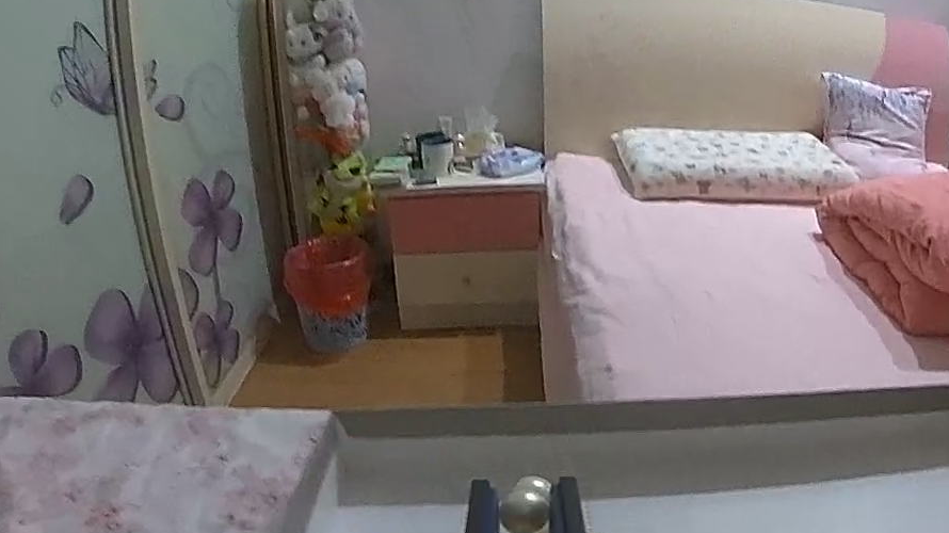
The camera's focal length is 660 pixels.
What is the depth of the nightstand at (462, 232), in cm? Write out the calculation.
True span ≈ 44.9 cm
Edges: (460, 174), (467, 326)
Span in pixels = sqrt((467 - 460)^2 + (326 - 174)^2) = 152 px
Distance from the camera = focal length * true span / span in pixels = 660 * 44.9 / 152 = 195.0 cm
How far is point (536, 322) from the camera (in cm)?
194.3
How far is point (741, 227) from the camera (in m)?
1.449
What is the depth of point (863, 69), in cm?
182.4
